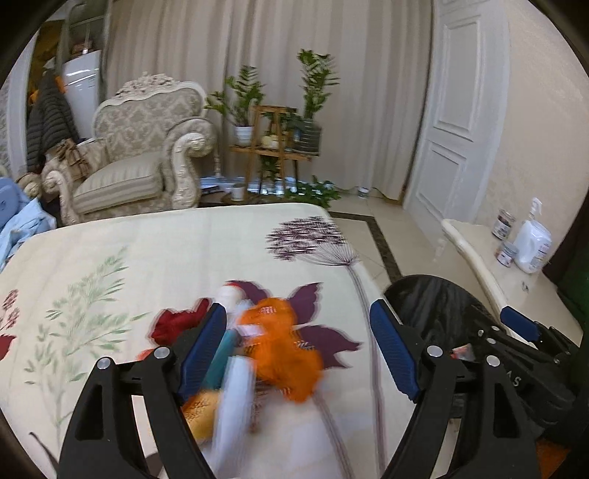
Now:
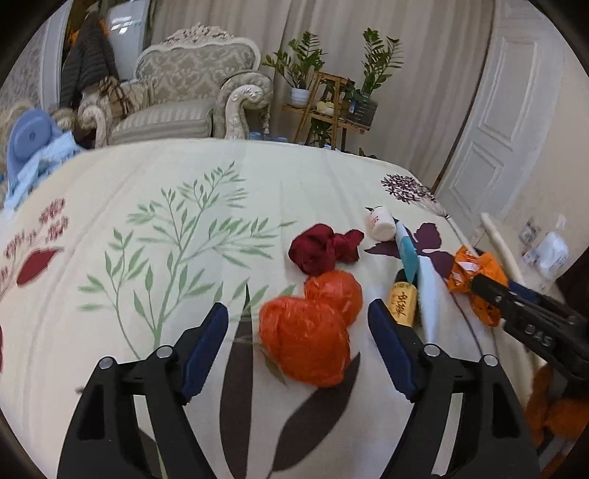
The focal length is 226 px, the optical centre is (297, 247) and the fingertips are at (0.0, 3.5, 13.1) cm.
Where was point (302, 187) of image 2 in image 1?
[169, 268]
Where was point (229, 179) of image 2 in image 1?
[114, 268]
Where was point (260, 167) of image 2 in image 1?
[145, 248]
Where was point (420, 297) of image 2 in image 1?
[218, 407]
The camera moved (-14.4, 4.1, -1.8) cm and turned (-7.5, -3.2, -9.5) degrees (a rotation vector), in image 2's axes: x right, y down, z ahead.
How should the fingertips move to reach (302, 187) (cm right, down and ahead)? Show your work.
In image 1: (169, 268)
Lens distortion: too large to triangulate
Depth ~ 26.2 cm
Right of the camera = (x - centre x) * depth / focal length = (302 - 297) * 26.2 / 226 = 0.6 cm
Down from the camera = (y - centre y) * depth / focal length = (187 - 247) * 26.2 / 226 = -7.0 cm
Offset = (right, down, depth) - fingertips = (0.6, -7.0, 26.2) - (0.0, 3.5, 13.1) = (0.6, -10.5, 13.1) cm
Between the fingers? no
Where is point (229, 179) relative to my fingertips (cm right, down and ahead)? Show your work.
In image 1: (114, 268)
Lens distortion: too large to triangulate
Depth ~ 25.0 cm
Right of the camera ~ -8.1 cm
Down from the camera ~ -8.1 cm
Offset = (right, down, depth) - fingertips = (-8.1, -8.1, 25.0) - (0.0, 3.5, 13.1) = (-8.1, -11.6, 11.9) cm
Between the fingers? no
